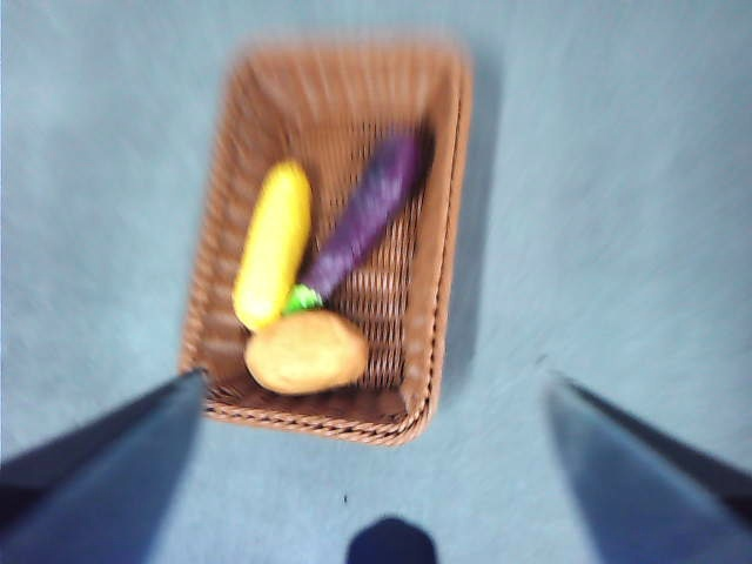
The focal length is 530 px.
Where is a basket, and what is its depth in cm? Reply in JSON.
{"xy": [342, 106], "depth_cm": 45.1}
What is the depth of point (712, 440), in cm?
38.3
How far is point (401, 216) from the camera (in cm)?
44.1
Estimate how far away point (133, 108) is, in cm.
50.8
